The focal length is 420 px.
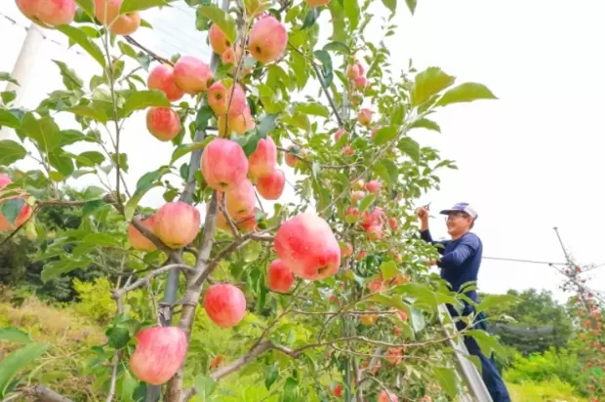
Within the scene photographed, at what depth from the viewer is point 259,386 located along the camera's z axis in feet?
9.48

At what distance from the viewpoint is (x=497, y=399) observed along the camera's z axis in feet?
7.02

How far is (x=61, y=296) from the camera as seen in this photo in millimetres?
6941

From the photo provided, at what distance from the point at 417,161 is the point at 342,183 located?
0.36 m

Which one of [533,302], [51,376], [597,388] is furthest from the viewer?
[533,302]

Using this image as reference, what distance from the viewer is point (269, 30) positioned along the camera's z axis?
67cm

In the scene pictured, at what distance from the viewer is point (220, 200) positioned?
648 mm

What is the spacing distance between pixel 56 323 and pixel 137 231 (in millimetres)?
5829

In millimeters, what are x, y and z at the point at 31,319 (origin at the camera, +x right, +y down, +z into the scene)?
(-3531, 1546, 5418)

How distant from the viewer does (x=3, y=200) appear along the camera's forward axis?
57cm

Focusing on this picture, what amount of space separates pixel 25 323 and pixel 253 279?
5.92 metres

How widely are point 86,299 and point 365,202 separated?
20.2 ft

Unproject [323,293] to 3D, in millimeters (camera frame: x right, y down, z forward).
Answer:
(67, 294, 1324)

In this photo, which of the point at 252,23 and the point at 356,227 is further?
the point at 356,227

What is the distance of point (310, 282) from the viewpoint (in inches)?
42.3

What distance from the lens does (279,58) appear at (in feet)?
2.62

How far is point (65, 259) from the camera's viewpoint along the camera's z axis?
0.76 metres

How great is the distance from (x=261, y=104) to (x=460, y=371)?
152cm

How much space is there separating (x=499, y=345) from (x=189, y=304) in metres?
0.61

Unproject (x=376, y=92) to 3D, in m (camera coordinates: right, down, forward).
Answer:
(0.35, -0.52, 2.00)

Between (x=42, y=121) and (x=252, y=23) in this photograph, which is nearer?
(x=42, y=121)

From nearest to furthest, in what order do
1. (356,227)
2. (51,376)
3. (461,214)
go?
(51,376), (356,227), (461,214)
